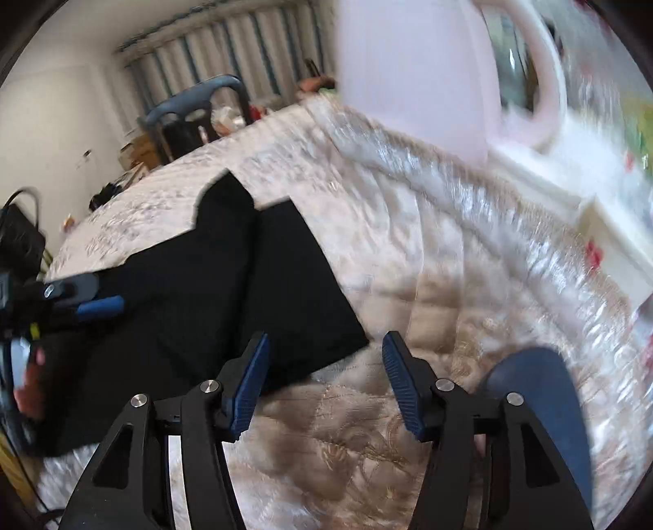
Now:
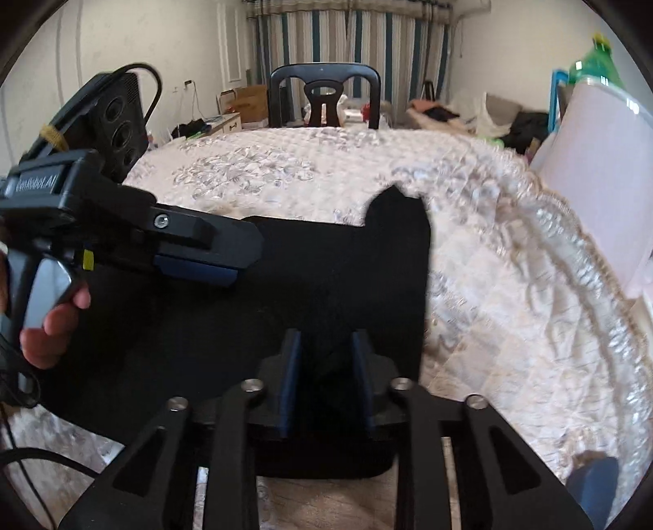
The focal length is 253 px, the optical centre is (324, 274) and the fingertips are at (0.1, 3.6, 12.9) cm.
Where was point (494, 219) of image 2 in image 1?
[327, 160]
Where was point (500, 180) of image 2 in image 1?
[321, 123]
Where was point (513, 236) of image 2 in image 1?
[336, 166]
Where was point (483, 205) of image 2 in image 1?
[317, 153]
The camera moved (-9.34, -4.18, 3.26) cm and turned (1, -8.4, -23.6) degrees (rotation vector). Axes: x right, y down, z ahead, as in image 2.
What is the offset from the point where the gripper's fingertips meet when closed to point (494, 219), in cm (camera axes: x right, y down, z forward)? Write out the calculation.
Match in image 1: (327, 160)
Lens distortion: too large to triangulate
Depth: about 21.8 cm
Right of the camera: about 18.1 cm
Down from the camera: about -5.9 cm
Offset = (right, down, depth) - fingertips = (18.1, -5.9, 21.8) - (0.1, 3.6, 12.9) = (18.0, -9.5, 8.9) cm
Between the fingers? no
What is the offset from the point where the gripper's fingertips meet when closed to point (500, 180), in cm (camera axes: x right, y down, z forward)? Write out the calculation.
Match in image 1: (321, 123)
Lens distortion: too large to triangulate
Depth: about 21.2 cm
Right of the camera: about 19.4 cm
Down from the camera: about -10.3 cm
Offset = (right, down, depth) - fingertips = (19.4, -10.3, 21.2) - (0.1, 3.6, 12.9) = (19.3, -13.9, 8.3) cm
Between the fingers? no
